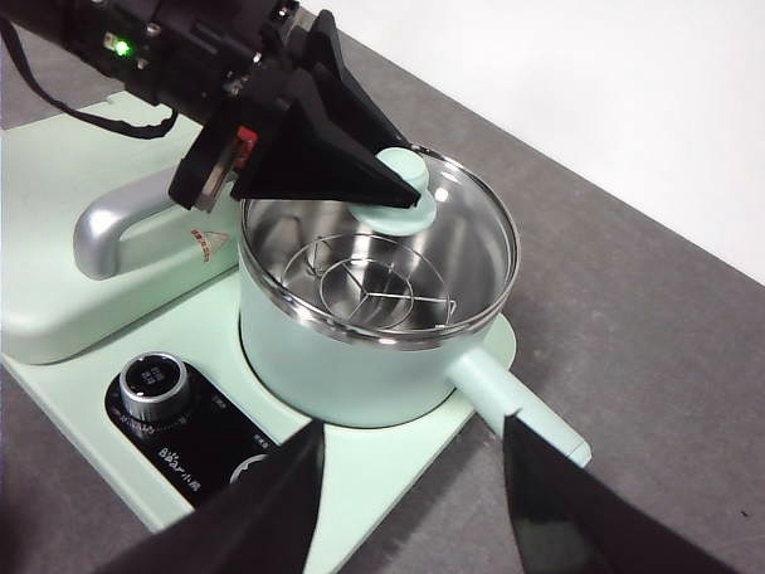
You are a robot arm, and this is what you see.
Along the tool's pointing axis, how far past the tip is the lid located at (472, 233) (inches)? Just the number. Answer: 9.0
Which way is the lid located at (472, 233), left or right of the gripper jaws? Answer: right
